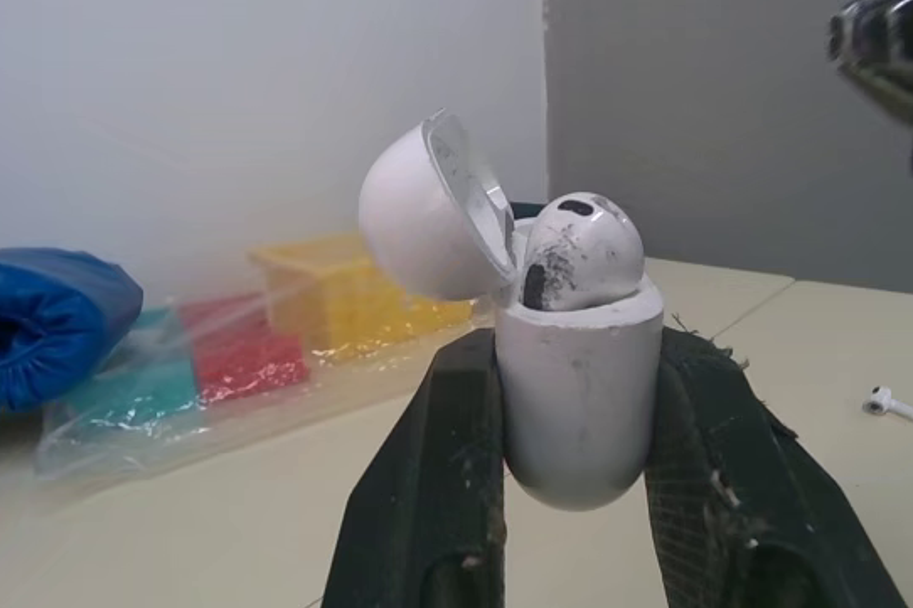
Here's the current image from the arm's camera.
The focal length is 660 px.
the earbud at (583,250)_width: 0.5 inches
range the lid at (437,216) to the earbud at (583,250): 0.7 inches
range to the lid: 2.8 inches
